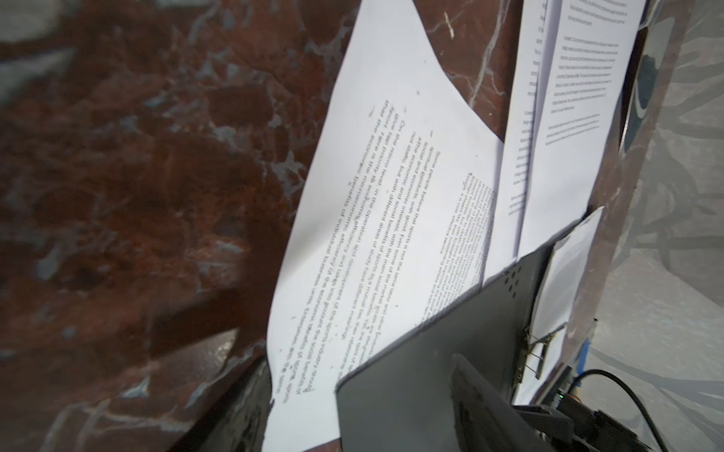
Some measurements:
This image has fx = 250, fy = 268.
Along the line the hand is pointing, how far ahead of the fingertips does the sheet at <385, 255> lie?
The sheet at <385, 255> is 5.8cm ahead.
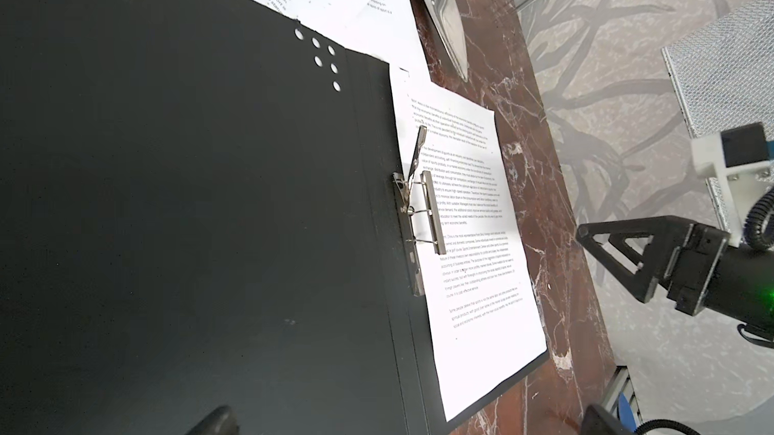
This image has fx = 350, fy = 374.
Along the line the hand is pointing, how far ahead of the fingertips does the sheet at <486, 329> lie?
The sheet at <486, 329> is 20.5cm ahead.
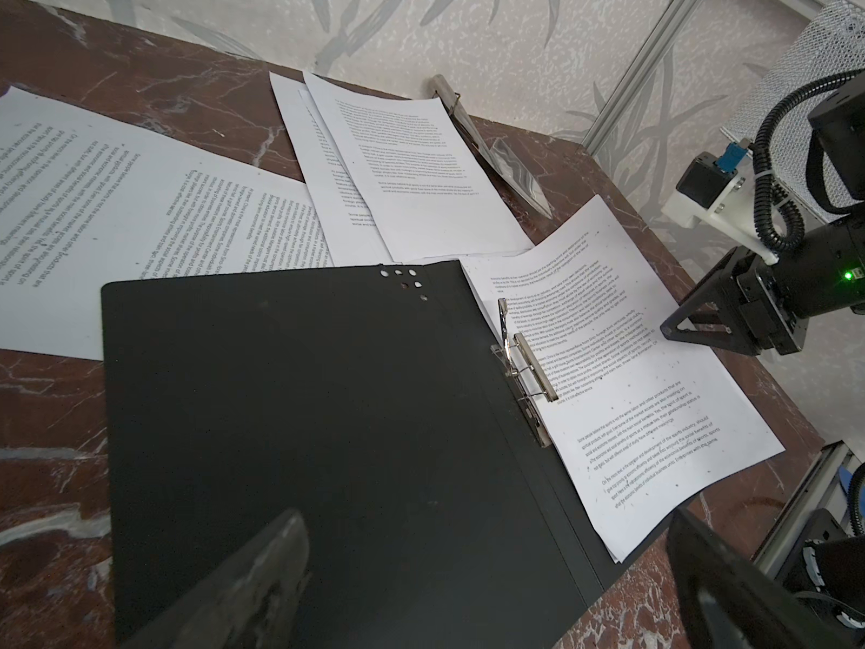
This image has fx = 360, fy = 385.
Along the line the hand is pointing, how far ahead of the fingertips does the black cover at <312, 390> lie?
The black cover at <312, 390> is 14.9cm ahead.
